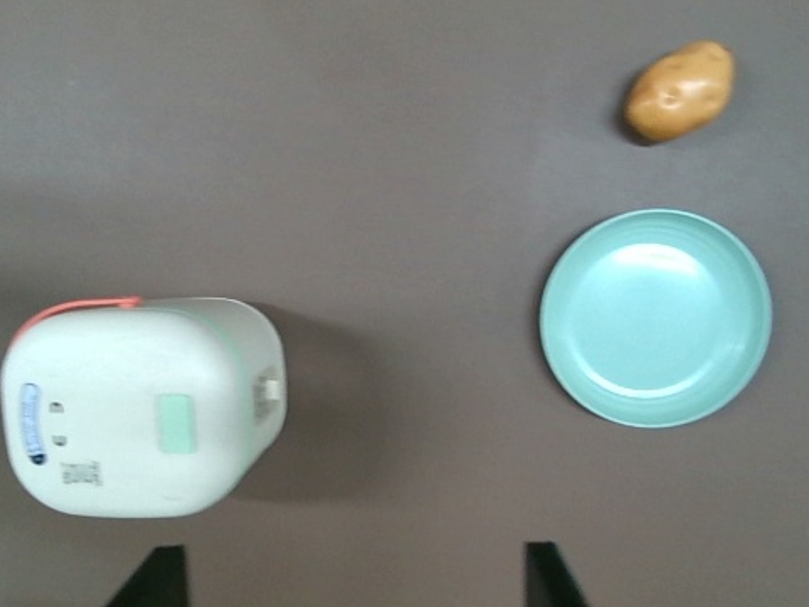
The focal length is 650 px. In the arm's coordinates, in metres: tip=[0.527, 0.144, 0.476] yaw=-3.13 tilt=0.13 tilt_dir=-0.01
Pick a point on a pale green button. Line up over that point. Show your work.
Pale green button: pixel (177, 424)
Spot straight below the gripper: (459, 313)
Error right in the picture ≈ -0.199 m
Error up in the picture ≈ -0.060 m
Picture right, in the arm's axes = (cos(yaw), sin(yaw)) = (cos(-3.13), sin(-3.13)) = (-1.000, -0.012)
Picture up, in the arm's axes = (-sin(yaw), cos(yaw)) = (0.012, -1.000)
Move = error right * picture right + error up * picture up = -0.199 * (-1.000, -0.012) + (-0.060) * (0.012, -1.000) = (0.198, 0.062) m
Goal = tip + move = (0.527, 0.144) + (0.198, 0.062) = (0.725, 0.206) m
Distance to move = sqrt(0.198^2 + 0.062^2) = 0.207 m
Lined up before moving (within 0.02 m)? 0.207 >= 0.02, so no
